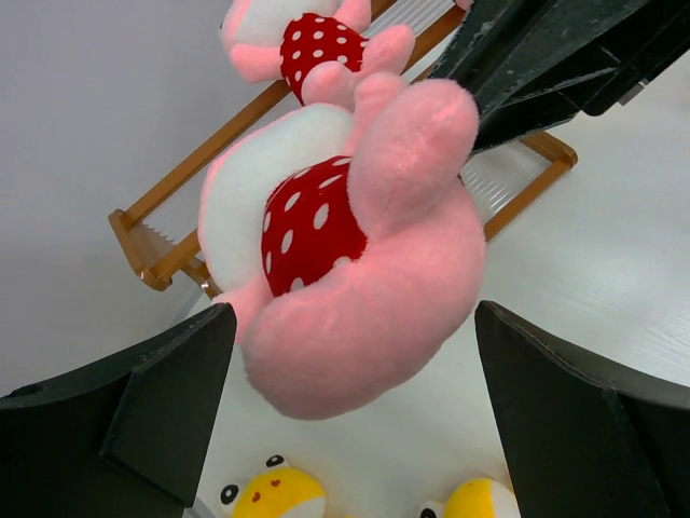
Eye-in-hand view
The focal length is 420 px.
The gripper must shift which way to line up with the pink stuffed toy at (305, 42), left or right?

Easy: left.

The gripper must shift which way to line up with the yellow toy at (284, 491), left or right?

Easy: left.

What's the along-axis gap between the gripper tips and the pink stuffed toy at (305, 42) (cm)?

27.6 centimetres more.

gripper pushed 5 centimetres where it points... still short of the yellow toy at (284, 491)? Return a boolean.

false

